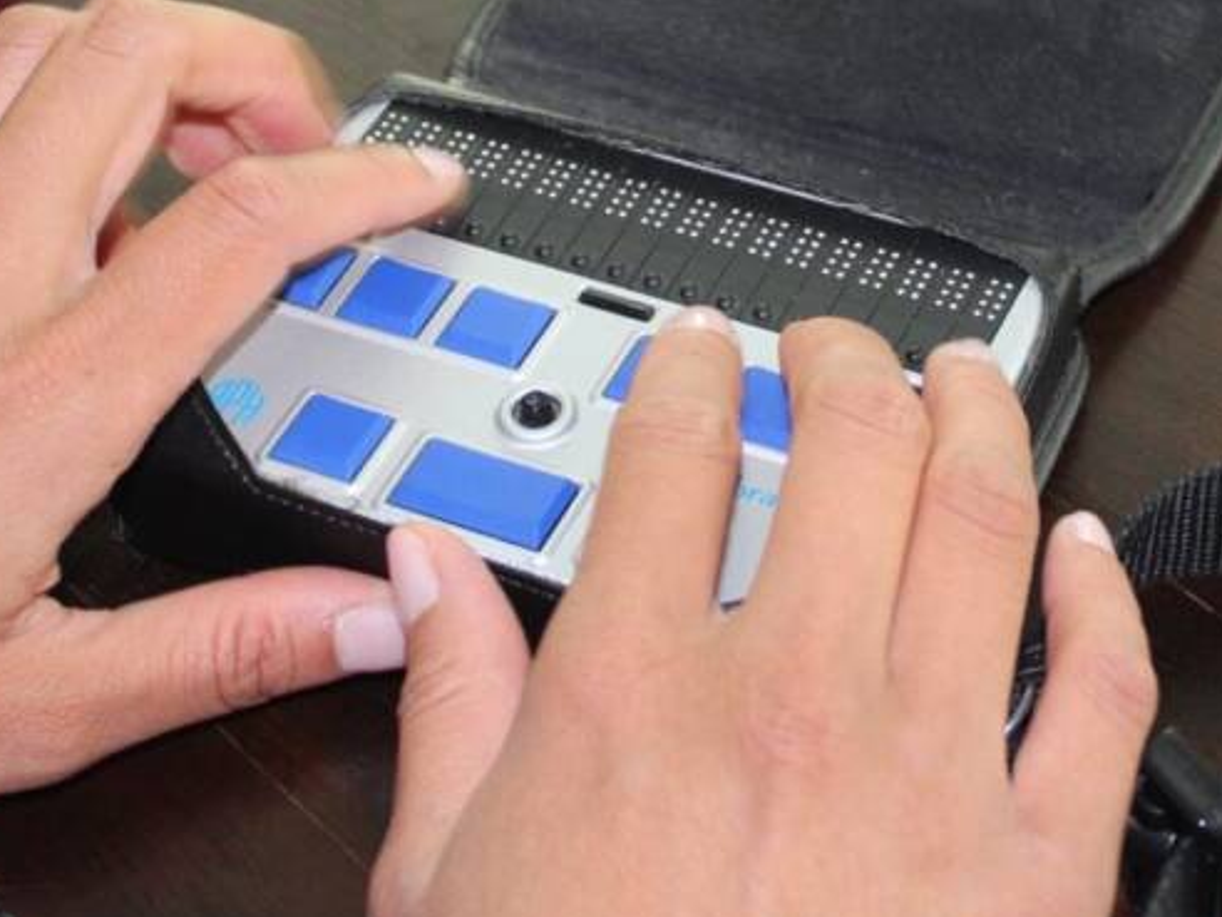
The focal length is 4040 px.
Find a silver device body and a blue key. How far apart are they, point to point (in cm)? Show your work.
Silver device body: at (490, 388), depth ~ 68.6 cm
Blue key: at (485, 493), depth ~ 66.7 cm
Gap across the image ~ 1.6 cm
Depth gap = 68.6 - 66.7 = 1.9 cm
Distance = sqrt(gap across the image**2 + depth gap**2) = sqrt(1.6**2 + 1.9**2) = 2.5 cm
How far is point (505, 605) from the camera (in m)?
0.651
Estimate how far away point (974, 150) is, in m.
0.738
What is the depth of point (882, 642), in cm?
62.7
